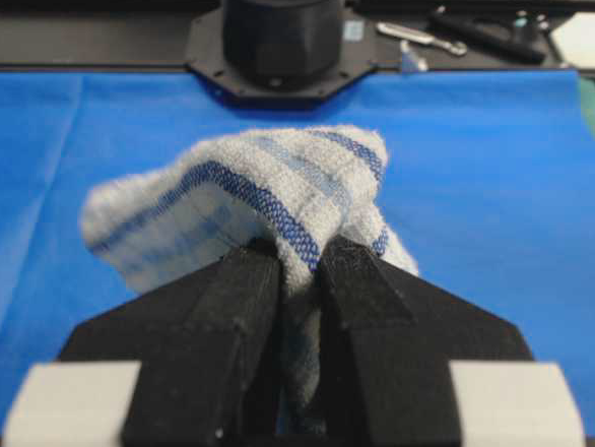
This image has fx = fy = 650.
Question: how much behind the surface at x=26, y=366 is the surface at x=431, y=153
Report lengths in inches.
Answer: About 6.4 inches.

Question: Work out how far the surface at x=419, y=68 is from the camera's viewpoint. Report lengths in inches.
Answer: About 26.5 inches.

Question: I want to know how far the surface at x=443, y=84 is from the camera. Report lengths in inches.
Answer: About 26.1 inches.

Question: How far does the surface at x=7, y=246 lie from the point of view of this shot? Report lengths in inches.
Answer: About 20.2 inches.

Question: Looking at this photo, what's the depth of the surface at x=40, y=258? Report lengths in inches.
Answer: About 19.9 inches.

